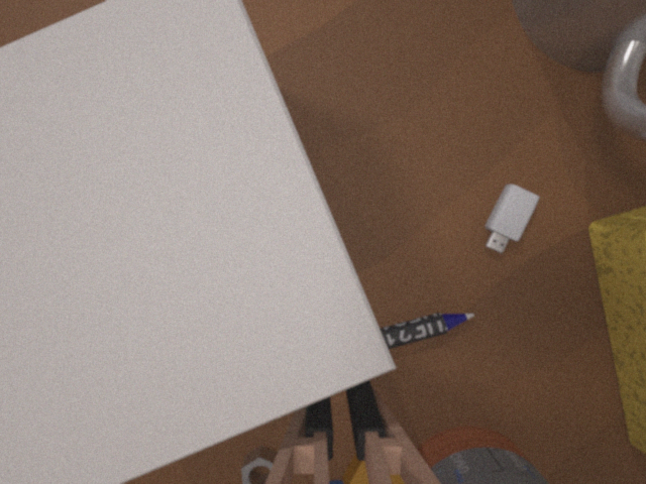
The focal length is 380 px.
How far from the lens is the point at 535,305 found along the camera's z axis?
0.172m

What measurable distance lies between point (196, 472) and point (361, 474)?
7.5 cm

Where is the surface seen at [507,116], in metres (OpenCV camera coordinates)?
(0.077, -0.053, 0.161)

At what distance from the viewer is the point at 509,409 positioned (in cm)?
17.8

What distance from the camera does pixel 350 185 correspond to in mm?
161

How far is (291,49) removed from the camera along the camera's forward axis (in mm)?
152

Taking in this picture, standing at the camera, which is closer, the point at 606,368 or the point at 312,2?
the point at 312,2

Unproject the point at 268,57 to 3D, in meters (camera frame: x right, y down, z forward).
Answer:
(-0.022, -0.074, 0.152)

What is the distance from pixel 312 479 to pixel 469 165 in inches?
6.22

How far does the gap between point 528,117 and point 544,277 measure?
0.070m

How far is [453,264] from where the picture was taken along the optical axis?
0.551 feet

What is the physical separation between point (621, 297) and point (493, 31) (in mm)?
121

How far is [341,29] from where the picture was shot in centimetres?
15.2

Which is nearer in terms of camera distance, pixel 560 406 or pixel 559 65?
pixel 559 65

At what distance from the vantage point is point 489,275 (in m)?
0.169

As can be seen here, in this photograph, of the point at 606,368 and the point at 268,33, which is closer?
the point at 268,33

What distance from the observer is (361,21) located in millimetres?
153
